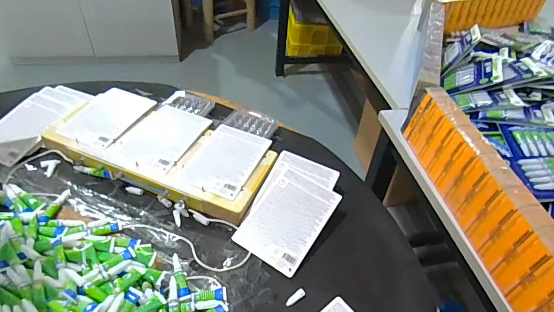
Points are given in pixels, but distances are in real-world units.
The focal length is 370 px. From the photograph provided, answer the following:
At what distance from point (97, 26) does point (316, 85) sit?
141.8 cm

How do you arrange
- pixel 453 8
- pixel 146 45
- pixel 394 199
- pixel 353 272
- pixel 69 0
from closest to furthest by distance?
1. pixel 353 272
2. pixel 453 8
3. pixel 394 199
4. pixel 69 0
5. pixel 146 45

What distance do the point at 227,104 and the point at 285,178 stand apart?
312 mm

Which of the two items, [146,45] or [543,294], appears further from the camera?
[146,45]

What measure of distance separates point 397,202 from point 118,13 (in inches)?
75.12

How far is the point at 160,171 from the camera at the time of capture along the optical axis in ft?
2.191

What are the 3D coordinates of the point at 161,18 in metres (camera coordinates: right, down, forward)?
(-0.708, -0.840, 2.294)

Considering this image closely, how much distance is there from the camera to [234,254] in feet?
1.946

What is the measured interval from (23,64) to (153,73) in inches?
31.40

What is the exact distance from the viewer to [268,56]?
107.14 inches

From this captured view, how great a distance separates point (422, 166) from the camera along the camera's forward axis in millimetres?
772

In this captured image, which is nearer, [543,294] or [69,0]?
[543,294]

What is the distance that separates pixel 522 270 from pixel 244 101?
77.46 inches

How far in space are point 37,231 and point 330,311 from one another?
45.6cm

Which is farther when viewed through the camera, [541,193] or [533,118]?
[533,118]

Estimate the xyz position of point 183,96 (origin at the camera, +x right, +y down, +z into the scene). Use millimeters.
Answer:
(-219, -138, 876)

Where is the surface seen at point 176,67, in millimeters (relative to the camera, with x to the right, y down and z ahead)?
(-669, -591, 2490)

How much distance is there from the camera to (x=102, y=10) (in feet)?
7.257

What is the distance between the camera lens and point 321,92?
8.043 ft

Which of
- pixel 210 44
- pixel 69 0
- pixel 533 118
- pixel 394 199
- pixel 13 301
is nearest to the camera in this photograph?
pixel 13 301

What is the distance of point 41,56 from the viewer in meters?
2.339

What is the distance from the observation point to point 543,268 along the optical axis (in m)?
0.509

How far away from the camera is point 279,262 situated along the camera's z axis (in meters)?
0.586
